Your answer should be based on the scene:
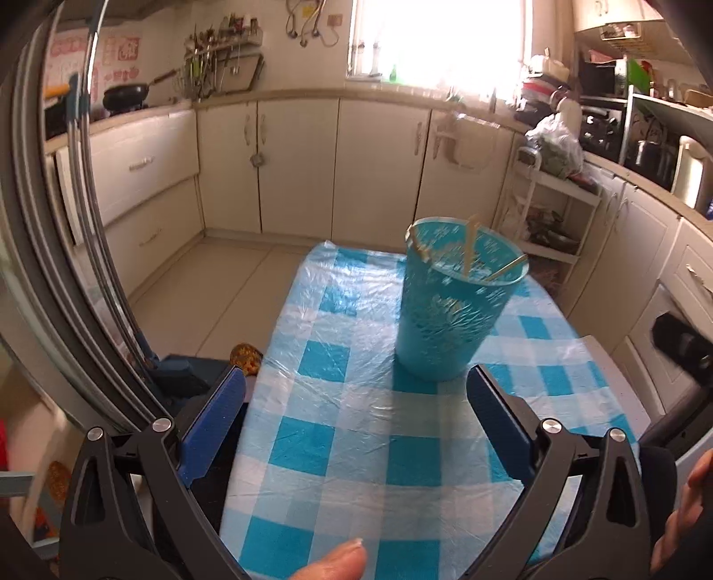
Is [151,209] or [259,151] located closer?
[151,209]

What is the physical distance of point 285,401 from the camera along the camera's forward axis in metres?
0.27

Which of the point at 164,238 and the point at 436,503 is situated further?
the point at 164,238

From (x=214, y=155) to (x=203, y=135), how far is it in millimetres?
124

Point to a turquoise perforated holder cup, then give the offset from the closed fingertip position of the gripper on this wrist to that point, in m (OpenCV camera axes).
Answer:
[449,304], offset (0.084, -0.022, 0.101)

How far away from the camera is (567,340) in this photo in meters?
0.36

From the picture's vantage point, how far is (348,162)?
1.07 m

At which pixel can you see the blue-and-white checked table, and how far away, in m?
(339, 446), 0.238 m

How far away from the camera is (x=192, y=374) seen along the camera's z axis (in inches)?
19.65

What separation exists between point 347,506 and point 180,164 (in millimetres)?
1375

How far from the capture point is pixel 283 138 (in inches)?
40.77

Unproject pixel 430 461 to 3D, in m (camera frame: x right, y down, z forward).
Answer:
(0.076, 0.171, 0.227)

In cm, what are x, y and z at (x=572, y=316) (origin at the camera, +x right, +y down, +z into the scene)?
(95.1, 11.8, 91.4)

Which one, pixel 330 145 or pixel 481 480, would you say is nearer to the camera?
pixel 481 480

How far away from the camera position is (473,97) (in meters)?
1.23

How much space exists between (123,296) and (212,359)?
43.2 cm

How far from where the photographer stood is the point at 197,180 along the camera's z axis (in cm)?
117.2

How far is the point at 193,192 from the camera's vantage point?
117.4 cm

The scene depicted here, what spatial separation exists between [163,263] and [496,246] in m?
1.35
